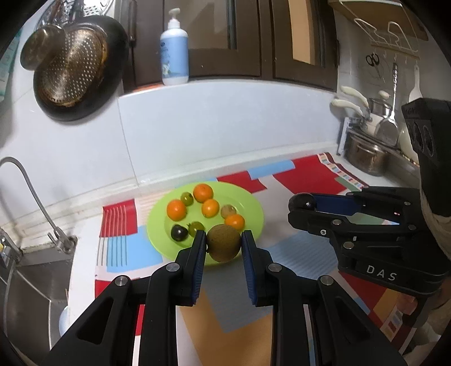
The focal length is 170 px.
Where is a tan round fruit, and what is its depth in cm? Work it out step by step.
Pixel: (223, 238)
Opposite edges: (223, 223), (223, 262)
Size in the image = 262 − 223 = 39 px
Physical size ≈ 2.8 cm
Distance = focal length × physical size ÷ size in the image = 170 × 2.8 ÷ 39 = 12.2 cm
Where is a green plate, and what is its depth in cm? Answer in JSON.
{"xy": [226, 193], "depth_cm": 37.4}
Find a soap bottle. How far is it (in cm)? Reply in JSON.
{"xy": [179, 47], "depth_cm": 24.8}
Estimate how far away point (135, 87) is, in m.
0.304
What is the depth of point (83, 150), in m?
0.271
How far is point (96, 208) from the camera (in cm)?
33.4
